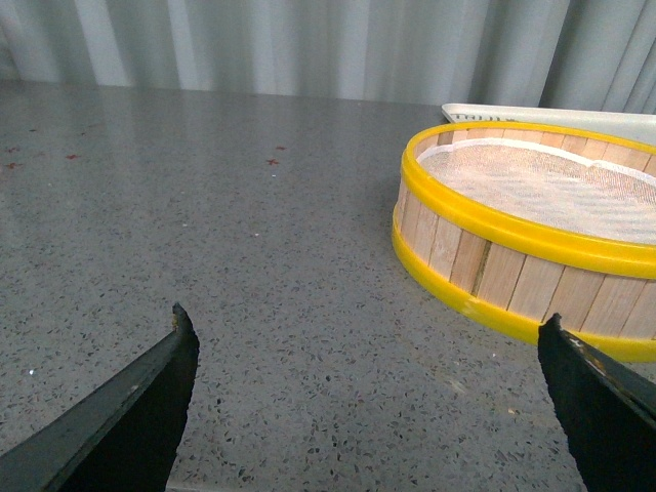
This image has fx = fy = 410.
* **depth order the spot at pixel [9, 278] vs the spot at pixel [146, 115] - farther:** the spot at pixel [146, 115]
* **sensor-to-spot at pixel [113, 255] distance:** 278 mm
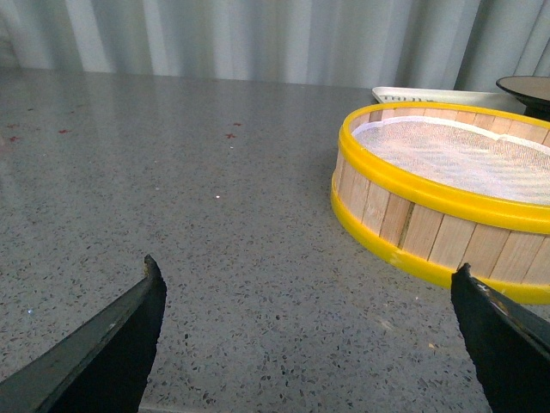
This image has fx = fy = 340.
* **depth order the spot at pixel [506, 323] vs the spot at pixel [324, 390] - farther:** the spot at pixel [324, 390]
* **sensor-to-spot at pixel [431, 26] distance:** 662 mm
